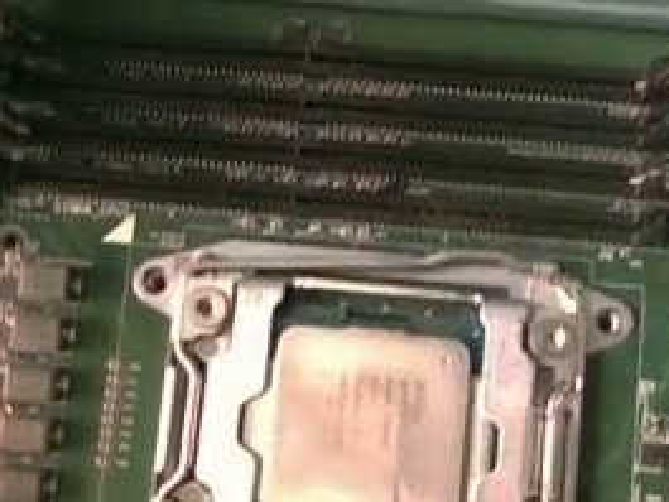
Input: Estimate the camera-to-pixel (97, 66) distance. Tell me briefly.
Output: Looks like 218 mm.
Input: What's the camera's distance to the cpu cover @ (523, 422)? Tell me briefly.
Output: The camera is 195 mm from the cpu cover @ (523, 422).
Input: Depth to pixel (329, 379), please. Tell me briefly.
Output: 197 mm, roughly.
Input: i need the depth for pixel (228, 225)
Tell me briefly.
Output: Around 211 mm.
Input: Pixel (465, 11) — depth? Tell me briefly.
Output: 213 mm.
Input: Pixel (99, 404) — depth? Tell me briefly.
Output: Approximately 208 mm.
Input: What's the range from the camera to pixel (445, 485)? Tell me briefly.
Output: 193 mm, roughly.
